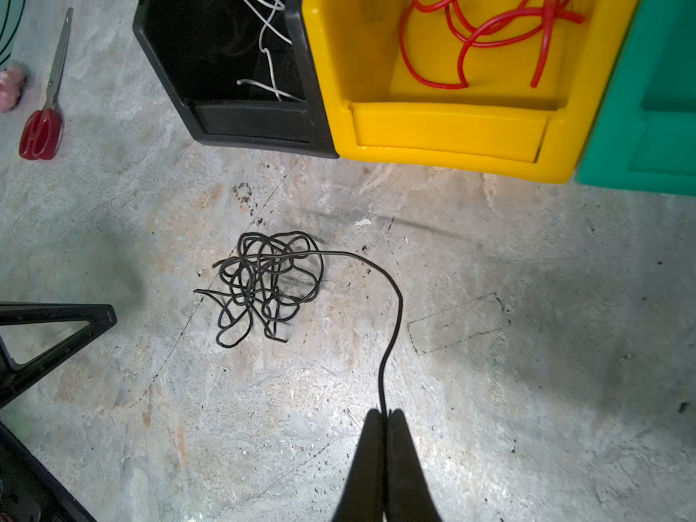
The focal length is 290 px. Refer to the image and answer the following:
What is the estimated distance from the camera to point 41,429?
0.330 m

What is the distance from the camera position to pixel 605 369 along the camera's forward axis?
0.418ft

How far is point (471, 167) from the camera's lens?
0.137 metres

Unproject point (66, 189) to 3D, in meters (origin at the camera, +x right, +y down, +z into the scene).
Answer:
(-0.299, -0.073, 0.357)

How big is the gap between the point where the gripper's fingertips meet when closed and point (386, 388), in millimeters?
85

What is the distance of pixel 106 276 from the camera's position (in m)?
0.310

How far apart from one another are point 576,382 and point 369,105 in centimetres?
16.5

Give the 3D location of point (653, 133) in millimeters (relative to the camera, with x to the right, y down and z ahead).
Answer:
(110, -43, 92)

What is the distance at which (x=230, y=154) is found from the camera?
0.254 m

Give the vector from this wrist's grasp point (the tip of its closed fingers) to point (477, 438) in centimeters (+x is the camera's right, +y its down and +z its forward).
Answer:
(5.9, 4.0, 5.6)

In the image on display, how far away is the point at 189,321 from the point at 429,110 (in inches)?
9.19

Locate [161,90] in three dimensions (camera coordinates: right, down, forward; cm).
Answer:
(-17.5, -15.3, 30.3)

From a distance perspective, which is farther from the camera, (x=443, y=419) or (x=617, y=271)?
(x=443, y=419)

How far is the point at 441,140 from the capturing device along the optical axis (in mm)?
136

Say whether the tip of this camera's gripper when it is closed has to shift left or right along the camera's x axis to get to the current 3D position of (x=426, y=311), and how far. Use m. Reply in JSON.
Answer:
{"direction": "right", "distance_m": 0.036}

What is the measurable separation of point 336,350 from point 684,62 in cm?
23.2

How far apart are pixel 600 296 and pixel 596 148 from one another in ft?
0.228

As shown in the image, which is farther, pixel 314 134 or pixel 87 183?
pixel 87 183

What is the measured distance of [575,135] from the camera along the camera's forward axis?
0.104m

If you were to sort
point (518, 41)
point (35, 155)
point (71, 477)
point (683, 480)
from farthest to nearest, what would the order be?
1. point (35, 155)
2. point (71, 477)
3. point (518, 41)
4. point (683, 480)

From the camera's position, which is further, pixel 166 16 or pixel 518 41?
pixel 166 16

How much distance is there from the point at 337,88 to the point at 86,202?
12.83 inches

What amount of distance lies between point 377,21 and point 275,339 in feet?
0.648

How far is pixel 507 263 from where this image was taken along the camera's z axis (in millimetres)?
151

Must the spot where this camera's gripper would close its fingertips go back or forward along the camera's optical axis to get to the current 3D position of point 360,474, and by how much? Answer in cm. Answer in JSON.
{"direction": "back", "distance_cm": 2.7}

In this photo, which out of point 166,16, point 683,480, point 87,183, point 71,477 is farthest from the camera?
point 87,183

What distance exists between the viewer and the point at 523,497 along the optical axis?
0.139m
